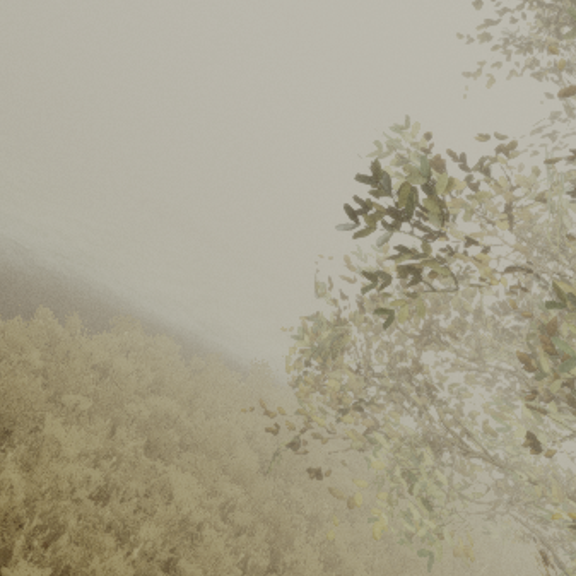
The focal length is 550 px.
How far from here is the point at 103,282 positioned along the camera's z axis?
17.0 meters

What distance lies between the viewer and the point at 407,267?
4390 mm

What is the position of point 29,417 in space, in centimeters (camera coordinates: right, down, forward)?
(-342, 168, 720)

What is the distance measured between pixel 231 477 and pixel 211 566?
6.70 feet

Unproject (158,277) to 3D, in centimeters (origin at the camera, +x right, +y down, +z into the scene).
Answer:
(-600, -55, 2468)

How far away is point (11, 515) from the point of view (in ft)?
16.1

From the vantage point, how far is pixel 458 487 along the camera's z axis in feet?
28.0

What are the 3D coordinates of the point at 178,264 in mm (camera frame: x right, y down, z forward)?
(-6930, -1609, 33803)

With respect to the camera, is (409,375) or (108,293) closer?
(409,375)

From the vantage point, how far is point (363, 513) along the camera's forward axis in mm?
11893

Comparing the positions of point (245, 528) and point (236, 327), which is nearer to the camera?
point (245, 528)

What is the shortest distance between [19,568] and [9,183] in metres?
23.7

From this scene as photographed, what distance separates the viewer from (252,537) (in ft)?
26.4

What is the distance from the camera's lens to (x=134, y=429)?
850 cm

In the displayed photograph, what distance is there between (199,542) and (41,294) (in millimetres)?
7426

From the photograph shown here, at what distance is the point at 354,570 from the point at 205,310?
16.3 meters

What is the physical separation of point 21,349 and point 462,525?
11691 millimetres

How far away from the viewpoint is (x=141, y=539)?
6.22 m

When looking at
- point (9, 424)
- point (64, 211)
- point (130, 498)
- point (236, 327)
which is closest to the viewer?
point (9, 424)

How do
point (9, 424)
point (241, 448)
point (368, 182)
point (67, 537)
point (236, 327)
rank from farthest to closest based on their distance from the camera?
point (236, 327) > point (241, 448) > point (9, 424) > point (67, 537) > point (368, 182)

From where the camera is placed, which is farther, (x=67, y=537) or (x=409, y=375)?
(x=409, y=375)
